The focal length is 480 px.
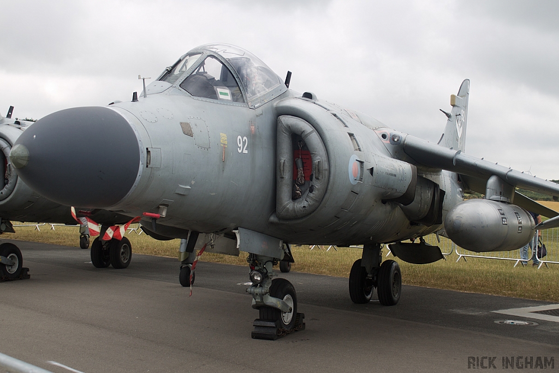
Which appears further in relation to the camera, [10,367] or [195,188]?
[195,188]

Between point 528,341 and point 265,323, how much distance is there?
11.0 ft

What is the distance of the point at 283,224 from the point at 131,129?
221 centimetres

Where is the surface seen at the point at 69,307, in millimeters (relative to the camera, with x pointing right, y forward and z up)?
(-3279, 7484, -1880)

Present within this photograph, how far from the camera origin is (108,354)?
5.02 metres

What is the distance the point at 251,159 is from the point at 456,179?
4.89 m

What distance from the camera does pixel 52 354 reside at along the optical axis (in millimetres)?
4930

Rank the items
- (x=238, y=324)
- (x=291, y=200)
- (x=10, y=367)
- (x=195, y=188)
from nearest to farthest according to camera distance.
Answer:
1. (x=10, y=367)
2. (x=195, y=188)
3. (x=291, y=200)
4. (x=238, y=324)

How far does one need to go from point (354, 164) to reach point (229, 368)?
8.62ft

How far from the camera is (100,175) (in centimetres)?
385

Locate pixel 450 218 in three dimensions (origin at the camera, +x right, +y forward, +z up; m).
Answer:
(2.03, 5.73, -0.38)

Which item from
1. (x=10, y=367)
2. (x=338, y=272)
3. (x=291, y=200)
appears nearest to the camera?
(x=10, y=367)

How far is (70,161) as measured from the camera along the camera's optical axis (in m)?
3.75

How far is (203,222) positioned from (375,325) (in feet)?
10.4

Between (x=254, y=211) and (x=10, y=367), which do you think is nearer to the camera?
(x=10, y=367)

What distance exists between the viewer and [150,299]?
8375 millimetres

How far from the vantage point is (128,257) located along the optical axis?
12.7 m

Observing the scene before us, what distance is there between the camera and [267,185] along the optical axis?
218 inches

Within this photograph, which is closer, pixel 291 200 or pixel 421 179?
pixel 291 200

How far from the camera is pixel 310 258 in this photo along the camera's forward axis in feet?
50.6

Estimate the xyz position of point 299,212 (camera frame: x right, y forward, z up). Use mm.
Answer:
(231, 5410, -289)

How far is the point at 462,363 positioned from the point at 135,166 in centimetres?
380

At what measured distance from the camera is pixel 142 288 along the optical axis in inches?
374
